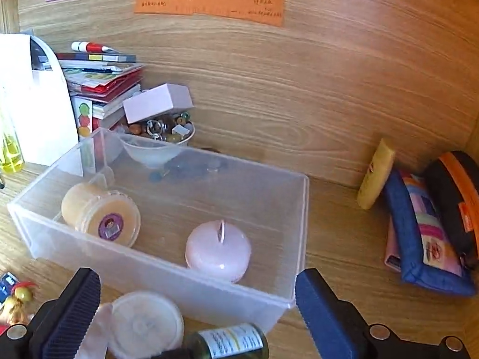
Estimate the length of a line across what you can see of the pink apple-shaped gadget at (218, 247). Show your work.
True span ≈ 6.0 cm
Edges: (187, 238), (250, 258)
Span in the image = √((250 - 187)² + (258 - 238)²) = 66 px
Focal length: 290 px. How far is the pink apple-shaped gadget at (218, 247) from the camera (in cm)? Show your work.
Depth = focal length · true span / span in the image = 290 · 6.0 / 66 = 26.4 cm
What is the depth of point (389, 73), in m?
0.290
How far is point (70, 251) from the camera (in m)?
0.235
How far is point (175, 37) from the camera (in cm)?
36.2
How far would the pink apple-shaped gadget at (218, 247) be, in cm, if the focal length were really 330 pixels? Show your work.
Depth = focal length · true span / span in the image = 330 · 6.0 / 66 = 30.0 cm
